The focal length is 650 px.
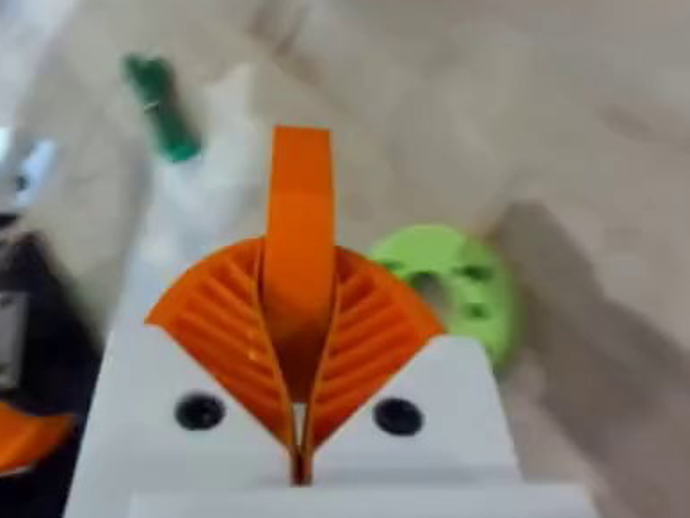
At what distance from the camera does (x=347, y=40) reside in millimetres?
427

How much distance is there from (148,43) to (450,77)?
28.5cm

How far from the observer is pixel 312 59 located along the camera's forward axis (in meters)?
0.441

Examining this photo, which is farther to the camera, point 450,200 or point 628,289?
point 450,200

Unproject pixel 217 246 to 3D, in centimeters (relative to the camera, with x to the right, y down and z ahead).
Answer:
(-9.3, -0.9, 46.9)

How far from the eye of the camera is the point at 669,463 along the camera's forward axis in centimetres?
30.4

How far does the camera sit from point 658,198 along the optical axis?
0.320 metres

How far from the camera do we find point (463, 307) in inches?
13.56

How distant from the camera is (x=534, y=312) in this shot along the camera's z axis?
344mm

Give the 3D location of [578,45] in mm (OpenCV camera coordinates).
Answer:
(120, -111, 349)

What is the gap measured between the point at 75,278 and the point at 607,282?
1.427 feet

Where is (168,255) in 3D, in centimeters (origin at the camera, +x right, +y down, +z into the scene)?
(-13.9, -0.3, 49.8)

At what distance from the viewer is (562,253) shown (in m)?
0.340

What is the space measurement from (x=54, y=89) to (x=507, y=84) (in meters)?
0.452

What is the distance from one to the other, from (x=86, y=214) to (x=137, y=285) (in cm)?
9.9

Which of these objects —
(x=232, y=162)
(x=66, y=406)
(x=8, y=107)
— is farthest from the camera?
(x=8, y=107)

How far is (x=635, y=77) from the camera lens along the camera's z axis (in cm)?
33.3

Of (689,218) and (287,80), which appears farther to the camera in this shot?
(287,80)

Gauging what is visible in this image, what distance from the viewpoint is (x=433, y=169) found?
38.3 centimetres

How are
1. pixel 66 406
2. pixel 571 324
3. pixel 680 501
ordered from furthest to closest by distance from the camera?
pixel 66 406 > pixel 571 324 > pixel 680 501

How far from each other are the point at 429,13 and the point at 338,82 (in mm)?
71

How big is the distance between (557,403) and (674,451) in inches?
2.05

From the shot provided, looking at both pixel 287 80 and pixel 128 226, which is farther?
pixel 128 226
